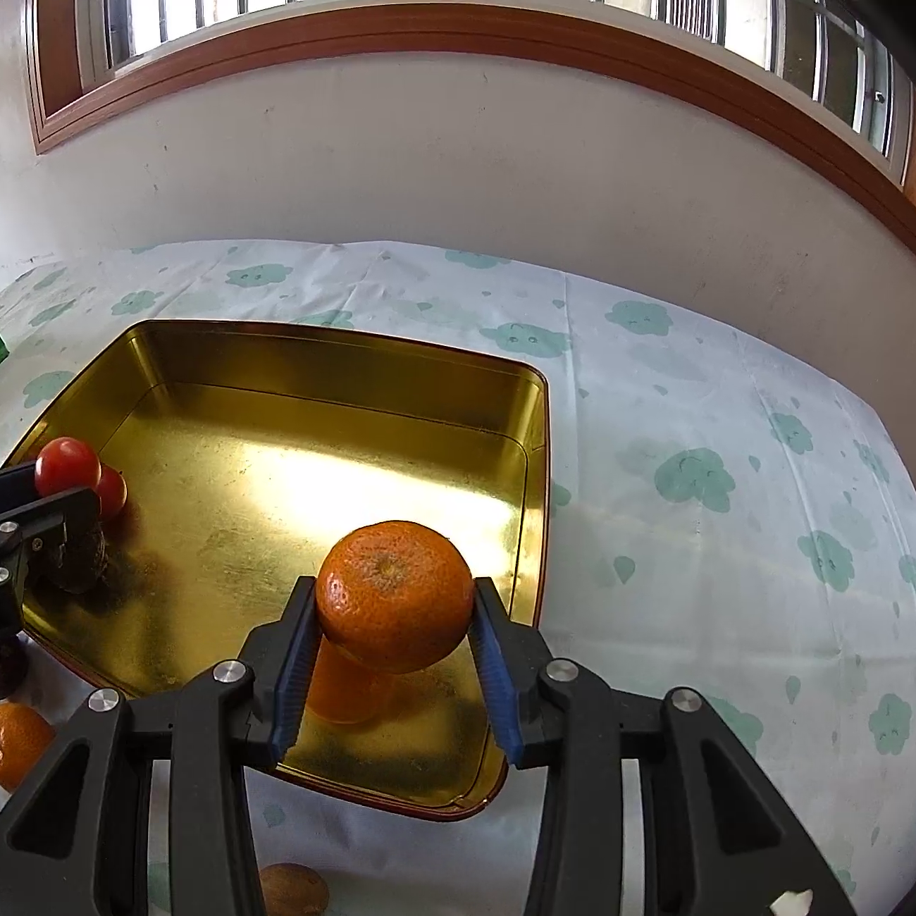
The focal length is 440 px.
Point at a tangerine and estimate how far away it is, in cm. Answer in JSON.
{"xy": [394, 596], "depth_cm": 9.8}
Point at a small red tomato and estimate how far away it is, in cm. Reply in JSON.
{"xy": [69, 462], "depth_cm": 14.3}
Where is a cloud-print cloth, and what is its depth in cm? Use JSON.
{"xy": [742, 548], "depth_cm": 17.6}
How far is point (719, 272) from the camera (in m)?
0.372
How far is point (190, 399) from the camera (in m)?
0.243
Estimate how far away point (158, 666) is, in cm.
14.6
